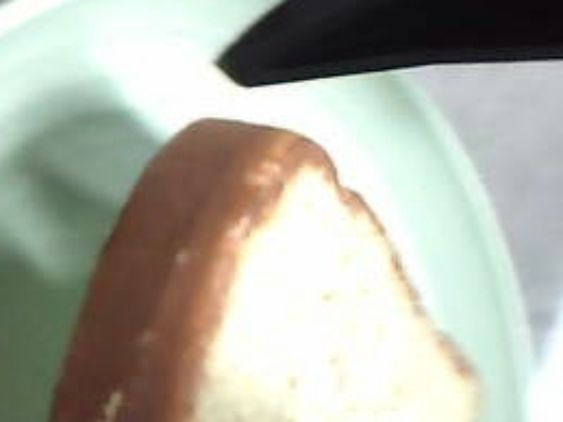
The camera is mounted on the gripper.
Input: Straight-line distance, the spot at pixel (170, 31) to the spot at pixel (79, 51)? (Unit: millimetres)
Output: Approximately 21 mm.
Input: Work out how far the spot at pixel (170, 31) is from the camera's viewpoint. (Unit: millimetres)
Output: Approximately 192 mm.
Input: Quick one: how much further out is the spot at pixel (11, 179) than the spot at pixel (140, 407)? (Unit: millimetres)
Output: Approximately 83 mm.
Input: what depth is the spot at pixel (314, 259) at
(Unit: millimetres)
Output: Approximately 125 mm.
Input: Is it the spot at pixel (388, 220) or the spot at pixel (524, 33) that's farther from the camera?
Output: The spot at pixel (388, 220).
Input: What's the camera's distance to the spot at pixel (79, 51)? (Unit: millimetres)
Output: Approximately 180 mm.
